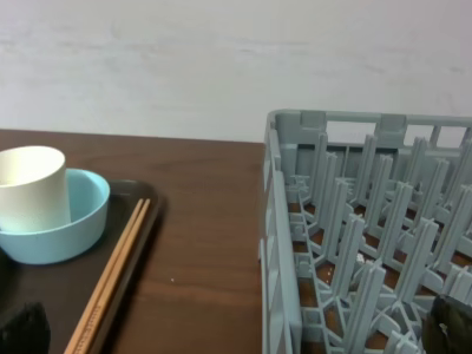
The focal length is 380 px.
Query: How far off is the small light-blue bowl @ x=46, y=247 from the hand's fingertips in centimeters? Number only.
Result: 29.8
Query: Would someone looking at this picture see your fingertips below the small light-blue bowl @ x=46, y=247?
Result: yes
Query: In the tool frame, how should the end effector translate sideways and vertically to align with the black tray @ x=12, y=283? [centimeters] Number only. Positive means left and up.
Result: [+19.3, -14.1]
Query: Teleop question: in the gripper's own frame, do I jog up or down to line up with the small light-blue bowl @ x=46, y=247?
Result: down
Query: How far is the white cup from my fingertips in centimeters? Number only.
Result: 28.4
